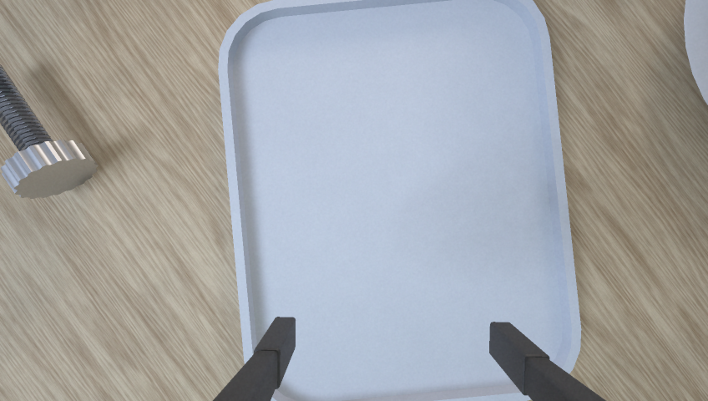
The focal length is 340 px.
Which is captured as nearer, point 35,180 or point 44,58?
point 35,180

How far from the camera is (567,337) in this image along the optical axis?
24.6cm

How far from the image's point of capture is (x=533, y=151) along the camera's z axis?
255 millimetres

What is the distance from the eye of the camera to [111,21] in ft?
0.85

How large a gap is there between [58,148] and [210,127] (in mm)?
94

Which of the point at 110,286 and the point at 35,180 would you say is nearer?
the point at 35,180

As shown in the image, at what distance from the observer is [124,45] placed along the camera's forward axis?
26.0 centimetres

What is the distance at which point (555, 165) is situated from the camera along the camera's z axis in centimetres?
24.4

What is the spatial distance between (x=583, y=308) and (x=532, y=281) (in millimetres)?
45

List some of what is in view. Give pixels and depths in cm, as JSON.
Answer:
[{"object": "tray", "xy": [397, 193], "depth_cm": 25.5}, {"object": "bolt", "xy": [41, 160], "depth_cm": 21.3}]

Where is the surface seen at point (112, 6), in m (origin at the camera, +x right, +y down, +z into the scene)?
(-0.185, -0.149, 0.261)

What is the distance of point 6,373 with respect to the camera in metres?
0.26

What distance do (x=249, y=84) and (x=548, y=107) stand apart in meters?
0.22

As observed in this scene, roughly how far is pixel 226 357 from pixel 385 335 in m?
0.12

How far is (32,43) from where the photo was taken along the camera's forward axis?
0.855ft

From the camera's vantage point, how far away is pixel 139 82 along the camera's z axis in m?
0.26

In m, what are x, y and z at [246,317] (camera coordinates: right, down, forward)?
(-0.076, 0.083, 0.242)
